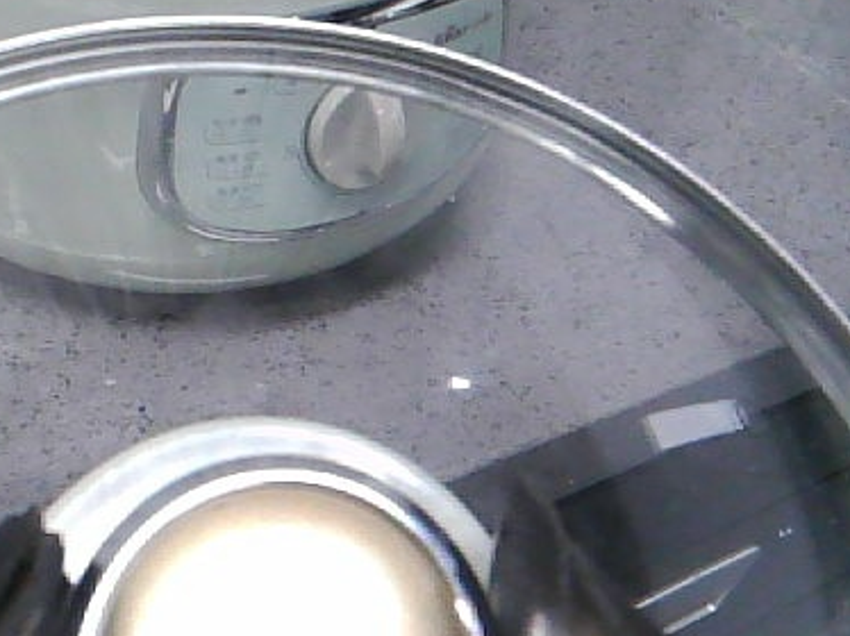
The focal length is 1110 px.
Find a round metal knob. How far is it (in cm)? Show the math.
Pixel: (357, 128)
Opposite edges: (307, 138), (405, 138)
Span in pixels = 405 − 307 = 98 px
True span ≈ 2.8 cm
Depth = focal length × true span / span in pixels = 1110 × 2.8 / 98 = 31.7 cm
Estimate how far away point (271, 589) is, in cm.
10.8
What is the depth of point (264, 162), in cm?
31.9
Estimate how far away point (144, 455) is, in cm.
12.3
